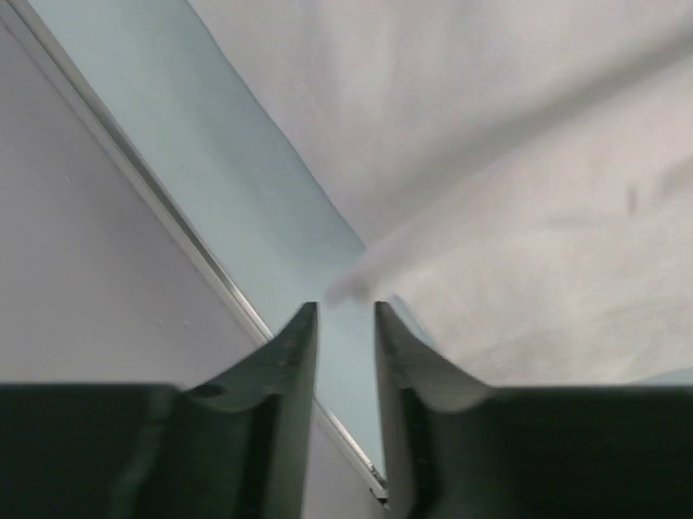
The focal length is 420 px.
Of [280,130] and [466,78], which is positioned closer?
[466,78]

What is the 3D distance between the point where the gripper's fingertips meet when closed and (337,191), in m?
0.058

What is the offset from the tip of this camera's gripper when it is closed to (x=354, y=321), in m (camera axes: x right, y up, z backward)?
(0.004, -0.013, -0.070)

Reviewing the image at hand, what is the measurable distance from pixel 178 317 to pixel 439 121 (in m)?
0.216

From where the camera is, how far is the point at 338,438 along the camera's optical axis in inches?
11.64

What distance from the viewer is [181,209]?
0.220 metres

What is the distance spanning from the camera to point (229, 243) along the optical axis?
0.724ft

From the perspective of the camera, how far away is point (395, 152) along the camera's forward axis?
0.164 metres

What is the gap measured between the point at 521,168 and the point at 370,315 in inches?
3.97

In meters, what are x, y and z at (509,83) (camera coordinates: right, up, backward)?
(0.052, 0.059, -0.138)

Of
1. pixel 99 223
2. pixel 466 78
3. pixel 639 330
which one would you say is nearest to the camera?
pixel 466 78

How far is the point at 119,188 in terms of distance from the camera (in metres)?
0.268

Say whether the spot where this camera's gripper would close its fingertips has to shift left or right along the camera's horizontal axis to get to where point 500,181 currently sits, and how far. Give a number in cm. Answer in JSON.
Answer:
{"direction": "right", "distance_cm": 5.7}

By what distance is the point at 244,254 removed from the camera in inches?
8.72

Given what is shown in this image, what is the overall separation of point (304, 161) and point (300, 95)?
0.027m

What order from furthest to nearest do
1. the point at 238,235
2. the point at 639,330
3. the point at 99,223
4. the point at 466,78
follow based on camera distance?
the point at 99,223, the point at 238,235, the point at 639,330, the point at 466,78

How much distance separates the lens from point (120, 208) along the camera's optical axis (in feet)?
0.877

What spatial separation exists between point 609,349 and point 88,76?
0.261m

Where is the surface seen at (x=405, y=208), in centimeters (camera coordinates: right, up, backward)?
(2.3, 2.3, -17.5)

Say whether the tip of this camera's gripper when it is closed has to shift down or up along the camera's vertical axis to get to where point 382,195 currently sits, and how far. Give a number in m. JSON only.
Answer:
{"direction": "up", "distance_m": 0.046}

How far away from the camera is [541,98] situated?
137 millimetres

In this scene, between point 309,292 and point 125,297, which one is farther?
point 125,297

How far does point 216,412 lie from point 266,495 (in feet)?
0.114

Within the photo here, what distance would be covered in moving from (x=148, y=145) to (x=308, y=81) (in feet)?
0.305

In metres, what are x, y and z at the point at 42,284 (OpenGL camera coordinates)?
(-0.166, -0.012, -0.226)

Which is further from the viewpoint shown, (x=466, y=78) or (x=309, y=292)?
(x=309, y=292)

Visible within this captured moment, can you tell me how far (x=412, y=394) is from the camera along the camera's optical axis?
0.231 feet
